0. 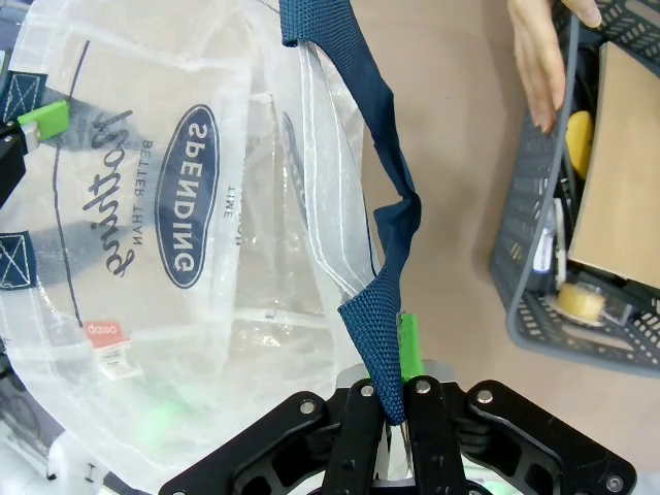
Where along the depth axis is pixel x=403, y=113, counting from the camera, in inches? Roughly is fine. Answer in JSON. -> {"value_in": 13}
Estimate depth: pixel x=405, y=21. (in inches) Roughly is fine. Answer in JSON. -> {"value_in": 13}
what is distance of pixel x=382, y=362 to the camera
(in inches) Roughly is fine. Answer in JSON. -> {"value_in": 4}
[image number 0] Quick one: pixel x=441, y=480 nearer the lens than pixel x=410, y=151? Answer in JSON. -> {"value": true}
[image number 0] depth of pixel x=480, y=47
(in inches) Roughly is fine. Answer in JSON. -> {"value_in": 12}
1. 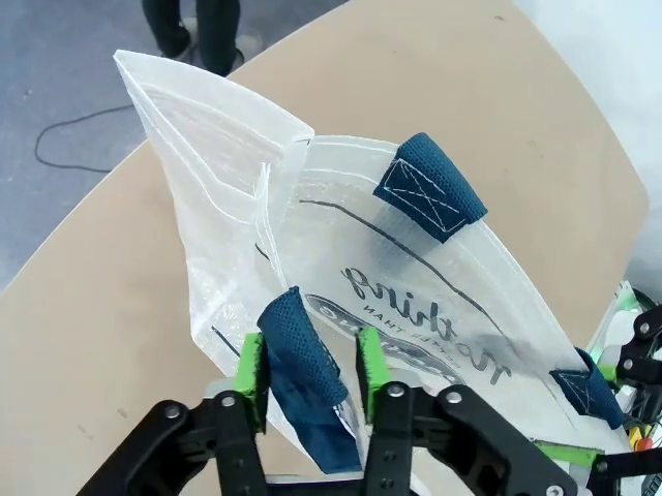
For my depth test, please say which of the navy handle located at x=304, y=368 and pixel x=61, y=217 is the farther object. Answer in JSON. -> {"value": "pixel x=61, y=217"}
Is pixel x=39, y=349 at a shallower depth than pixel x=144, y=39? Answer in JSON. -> {"value": true}
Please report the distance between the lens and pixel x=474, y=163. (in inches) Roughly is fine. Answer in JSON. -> {"value_in": 17}
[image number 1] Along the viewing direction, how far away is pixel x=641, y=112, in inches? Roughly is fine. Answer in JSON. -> {"value_in": 32}
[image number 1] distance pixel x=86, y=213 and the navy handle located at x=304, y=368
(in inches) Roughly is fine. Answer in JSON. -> {"value_in": 13}
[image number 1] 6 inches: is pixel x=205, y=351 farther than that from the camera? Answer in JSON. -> {"value": true}
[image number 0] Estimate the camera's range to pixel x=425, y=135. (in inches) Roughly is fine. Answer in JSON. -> {"value_in": 13}
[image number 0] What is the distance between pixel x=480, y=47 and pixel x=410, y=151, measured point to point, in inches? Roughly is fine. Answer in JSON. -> {"value_in": 5}
